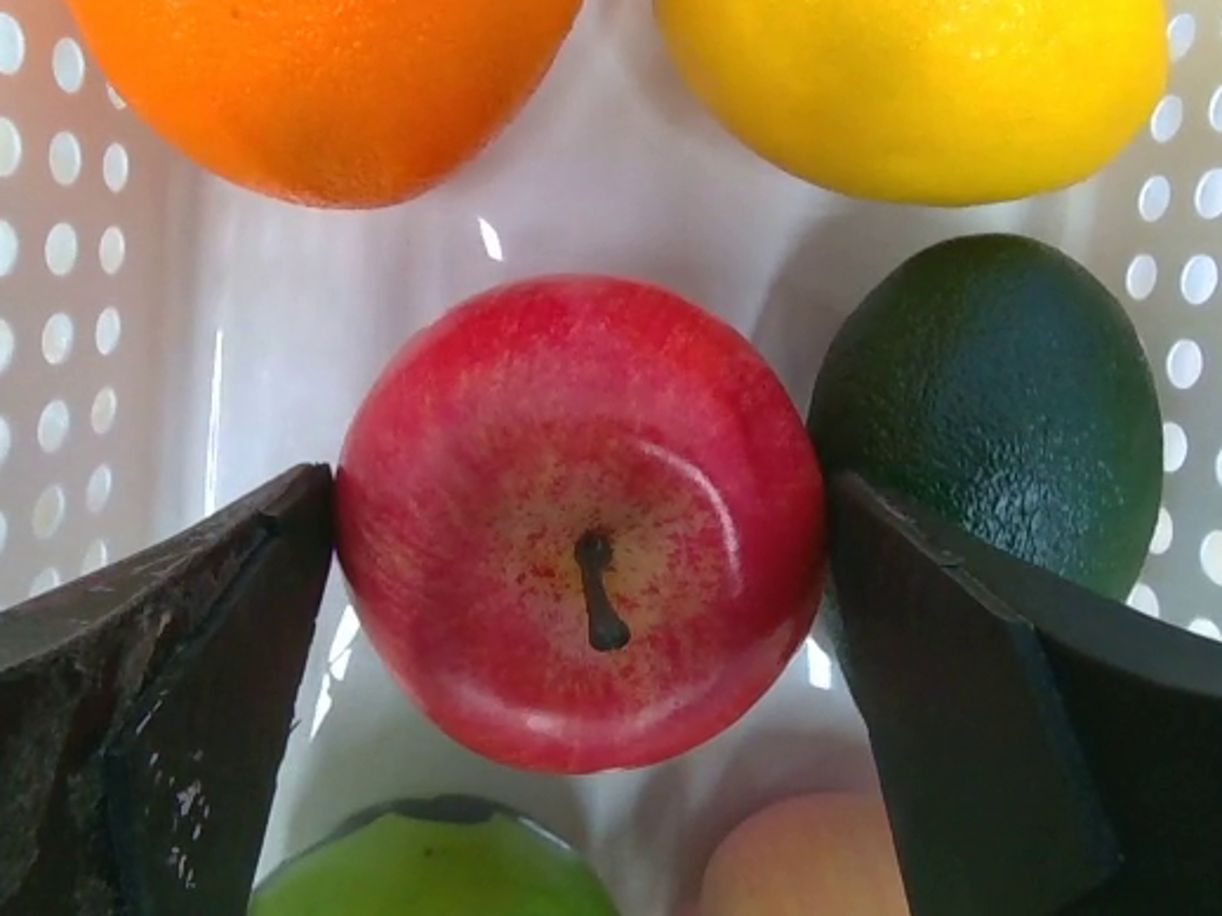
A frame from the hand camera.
Comparing how far the white basket and the red apple seen at (578,481) are from the camera, the nearer is the red apple.
In reality, the red apple seen at (578,481) is 7.0cm wide.
